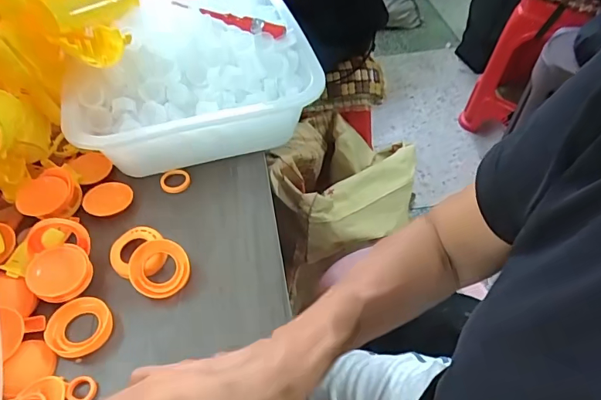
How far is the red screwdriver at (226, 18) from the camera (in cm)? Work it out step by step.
Edges: (172, 4), (286, 31)
Physical span parallel to the image plane ≈ 14.8 cm
Span in the image = √((286 − 172)² + (31 − 4)²) = 117 px
Focal length ≈ 440 px
Distance from the camera = focal length × physical span ÷ span in the image = 440 × 14.8 ÷ 117 = 55.7 cm
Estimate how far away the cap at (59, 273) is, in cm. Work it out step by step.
Edges: (25, 273), (93, 273)
Physical span parallel to the image plane ≈ 6.8 cm
Span in the image = 93 − 25 = 68 px
Distance from the camera = focal length × physical span ÷ span in the image = 440 × 6.8 ÷ 68 = 44.0 cm
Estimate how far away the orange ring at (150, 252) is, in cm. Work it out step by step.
Edges: (128, 269), (190, 269)
Physical span parallel to the image plane ≈ 6.3 cm
Span in the image = 190 − 128 = 62 px
Distance from the camera = focal length × physical span ÷ span in the image = 440 × 6.3 ÷ 62 = 44.7 cm
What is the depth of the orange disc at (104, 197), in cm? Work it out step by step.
Edges: (81, 205), (133, 192)
Physical span parallel to the image plane ≈ 6.2 cm
Span in the image = √((133 − 81)² + (205 − 192)²) = 54 px
Distance from the camera = focal length × physical span ÷ span in the image = 440 × 6.2 ÷ 54 = 50.5 cm
